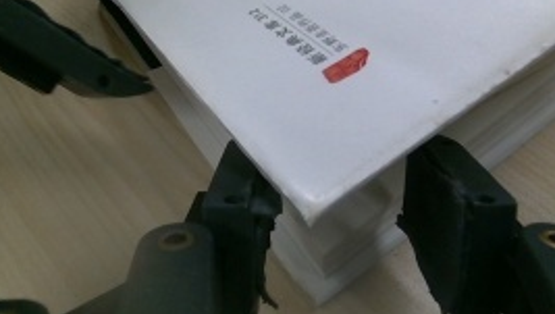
Input: Which one is deeper in the image, the point at x=296, y=123 or the point at x=181, y=186?
Output: the point at x=181, y=186
Input: Which one is deeper in the image, the point at x=425, y=184 or the point at x=183, y=127?
Output: the point at x=183, y=127
Input: Looking at this photo, what's the depth of the point at x=512, y=294?
Output: 7.0 centimetres
Input: What's the distance from my viewpoint to the point at x=395, y=148?
Output: 6.9 centimetres
Input: What depth does the camera see the point at x=420, y=90 at?
Output: 7.3 centimetres
